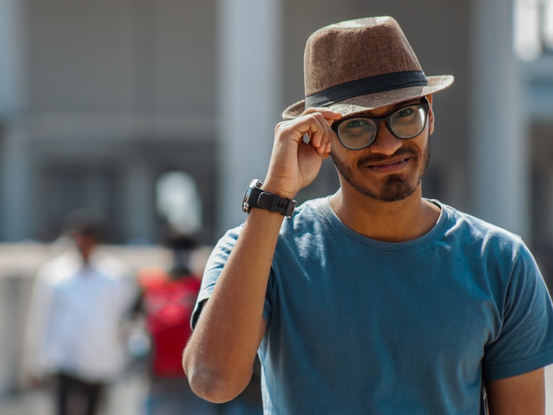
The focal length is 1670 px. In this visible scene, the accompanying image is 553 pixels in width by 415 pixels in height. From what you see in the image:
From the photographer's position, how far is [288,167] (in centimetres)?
409

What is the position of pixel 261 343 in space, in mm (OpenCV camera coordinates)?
(-37, 341, 4207)

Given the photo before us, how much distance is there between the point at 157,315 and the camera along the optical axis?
11318mm

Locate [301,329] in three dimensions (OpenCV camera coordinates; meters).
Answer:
(0.06, 0.29, 3.94)

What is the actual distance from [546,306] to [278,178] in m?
0.71

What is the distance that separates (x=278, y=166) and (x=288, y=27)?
53946 mm

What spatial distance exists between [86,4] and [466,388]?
54.0 m

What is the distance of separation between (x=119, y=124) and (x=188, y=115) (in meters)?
2.82

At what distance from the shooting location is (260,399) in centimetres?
1075

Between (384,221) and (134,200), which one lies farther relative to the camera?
(134,200)

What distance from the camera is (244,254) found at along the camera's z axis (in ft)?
12.8

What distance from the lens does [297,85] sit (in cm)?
5819

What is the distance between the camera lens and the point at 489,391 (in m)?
4.06

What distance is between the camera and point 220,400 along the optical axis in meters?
3.89

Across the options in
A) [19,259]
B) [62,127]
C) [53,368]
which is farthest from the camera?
[62,127]

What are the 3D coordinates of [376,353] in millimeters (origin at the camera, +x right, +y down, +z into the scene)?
(229, 336, 3862)

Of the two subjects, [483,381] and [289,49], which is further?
[289,49]

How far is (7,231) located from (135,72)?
9.92 metres

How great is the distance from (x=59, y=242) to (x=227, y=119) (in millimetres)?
14680

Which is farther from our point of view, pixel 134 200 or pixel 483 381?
pixel 134 200

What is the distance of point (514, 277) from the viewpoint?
3.97 meters

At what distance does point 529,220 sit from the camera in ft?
217

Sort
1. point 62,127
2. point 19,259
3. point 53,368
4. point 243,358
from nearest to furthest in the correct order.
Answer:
point 243,358, point 53,368, point 19,259, point 62,127
